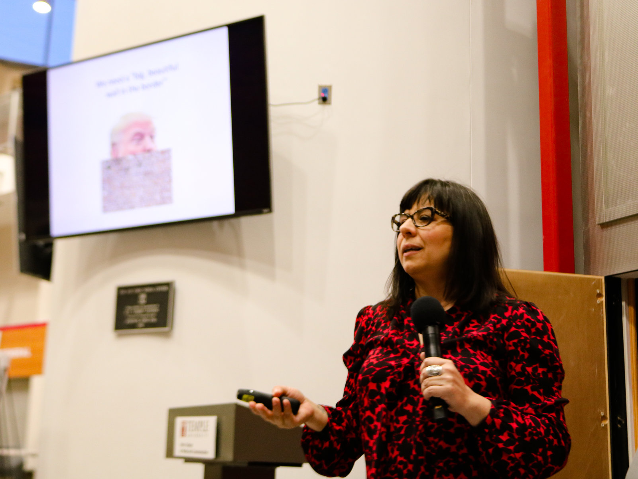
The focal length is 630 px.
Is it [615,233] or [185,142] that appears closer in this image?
[615,233]

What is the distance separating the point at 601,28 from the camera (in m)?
2.61

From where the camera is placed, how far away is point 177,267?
3095mm

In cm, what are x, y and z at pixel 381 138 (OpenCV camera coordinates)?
(29, -47, 291)

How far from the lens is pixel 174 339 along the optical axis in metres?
3.01

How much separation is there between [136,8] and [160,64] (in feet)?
1.82

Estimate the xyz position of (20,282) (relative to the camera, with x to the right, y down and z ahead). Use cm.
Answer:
(-294, 42, 618)

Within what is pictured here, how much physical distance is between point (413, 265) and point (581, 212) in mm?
1404

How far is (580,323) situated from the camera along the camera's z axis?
2.33 metres

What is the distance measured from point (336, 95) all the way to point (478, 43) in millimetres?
710

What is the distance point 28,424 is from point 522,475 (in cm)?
491

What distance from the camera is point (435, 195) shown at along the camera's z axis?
1.66 m

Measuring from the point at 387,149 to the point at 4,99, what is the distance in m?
4.95

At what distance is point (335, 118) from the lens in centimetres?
297

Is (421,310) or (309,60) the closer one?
(421,310)

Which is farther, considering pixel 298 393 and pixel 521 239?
pixel 521 239

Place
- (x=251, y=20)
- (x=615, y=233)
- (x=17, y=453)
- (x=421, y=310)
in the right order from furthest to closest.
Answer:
(x=17, y=453) > (x=251, y=20) > (x=615, y=233) > (x=421, y=310)

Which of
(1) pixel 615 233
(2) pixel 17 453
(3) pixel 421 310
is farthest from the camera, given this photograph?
(2) pixel 17 453

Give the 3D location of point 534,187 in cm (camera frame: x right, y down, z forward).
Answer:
(98, -23, 284)

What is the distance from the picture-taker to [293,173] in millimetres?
2974

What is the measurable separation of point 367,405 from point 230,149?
1708 mm

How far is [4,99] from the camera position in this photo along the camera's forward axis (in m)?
6.29

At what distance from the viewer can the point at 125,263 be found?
10.6 feet
